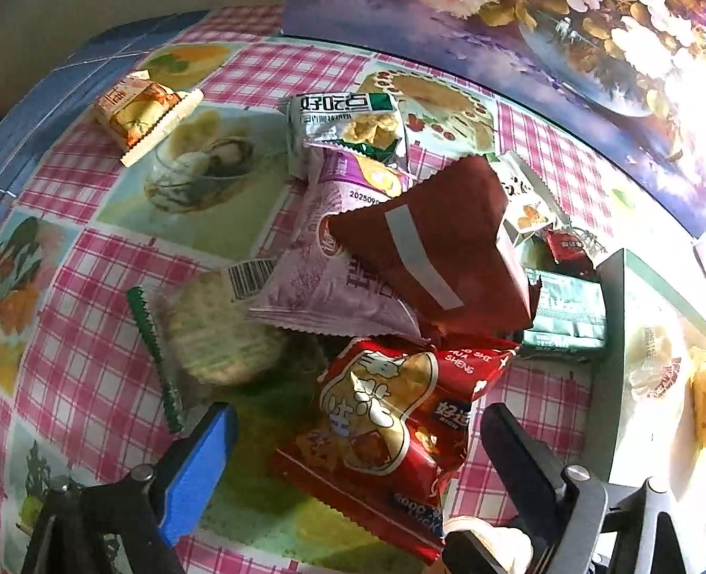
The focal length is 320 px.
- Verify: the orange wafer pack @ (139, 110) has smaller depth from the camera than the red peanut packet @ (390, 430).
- No
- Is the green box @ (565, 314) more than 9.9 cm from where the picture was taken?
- Yes
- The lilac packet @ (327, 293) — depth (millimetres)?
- 111 mm
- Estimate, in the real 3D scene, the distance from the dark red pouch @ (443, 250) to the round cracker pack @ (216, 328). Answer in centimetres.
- 8.8 cm
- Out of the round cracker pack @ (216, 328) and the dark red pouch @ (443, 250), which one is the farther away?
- The round cracker pack
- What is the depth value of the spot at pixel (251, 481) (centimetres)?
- 11.3 cm
